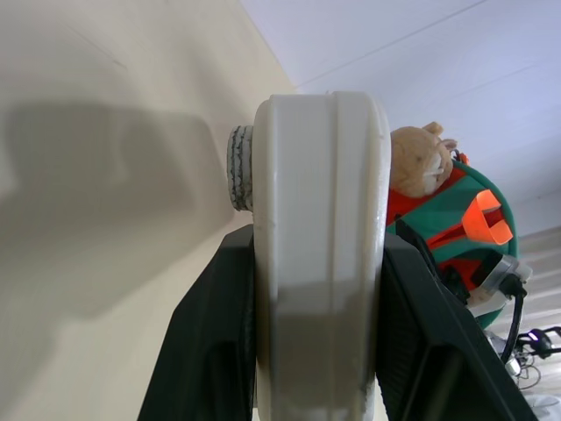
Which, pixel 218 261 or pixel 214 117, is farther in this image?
pixel 214 117

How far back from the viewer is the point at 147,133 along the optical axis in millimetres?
170

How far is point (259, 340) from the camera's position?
74mm

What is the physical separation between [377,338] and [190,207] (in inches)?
5.25

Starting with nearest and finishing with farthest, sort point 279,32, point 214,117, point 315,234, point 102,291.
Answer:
point 315,234 < point 102,291 < point 214,117 < point 279,32

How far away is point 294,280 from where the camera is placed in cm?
6.9

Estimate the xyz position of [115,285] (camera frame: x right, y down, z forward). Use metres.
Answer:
(-0.061, 0.027, 0.127)

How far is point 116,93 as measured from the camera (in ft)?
0.518

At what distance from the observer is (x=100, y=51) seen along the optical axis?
15.6 centimetres

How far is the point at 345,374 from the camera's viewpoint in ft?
0.241

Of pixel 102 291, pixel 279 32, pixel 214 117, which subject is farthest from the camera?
pixel 279 32

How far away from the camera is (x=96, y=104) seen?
146mm

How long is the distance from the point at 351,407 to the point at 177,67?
0.203m

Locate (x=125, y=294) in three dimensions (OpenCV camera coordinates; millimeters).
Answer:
(-58, 31, 130)

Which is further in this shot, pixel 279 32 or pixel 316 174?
pixel 279 32

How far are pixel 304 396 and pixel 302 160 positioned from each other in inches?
2.01

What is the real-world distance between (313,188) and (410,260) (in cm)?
2.5

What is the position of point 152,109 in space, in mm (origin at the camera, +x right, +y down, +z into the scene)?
(-66, -53, 178)

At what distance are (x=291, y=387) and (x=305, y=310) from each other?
19 mm

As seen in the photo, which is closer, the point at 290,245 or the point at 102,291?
the point at 290,245

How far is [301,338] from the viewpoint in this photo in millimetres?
72

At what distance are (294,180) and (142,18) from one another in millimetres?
177

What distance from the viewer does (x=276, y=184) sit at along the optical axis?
6.8cm
